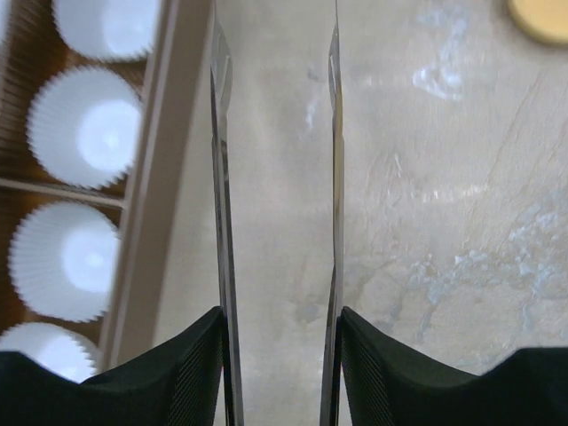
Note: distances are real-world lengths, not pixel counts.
Point <335, 118> from point <389, 72>, distance?
Answer:
4.5 cm
how far away is point <50, 294> from the camera in this shot
Answer:
23.8 cm
Report the depth value at point <389, 72>.
Answer:
24.3 cm
Depth to point <387, 90>, please.
Answer:
24.3 cm
What is the distance between the camera and point <335, 118>?
Answer:
24.6 cm
Please estimate how far point <387, 90> lies from point <550, 280>.
Answer:
15.3 cm
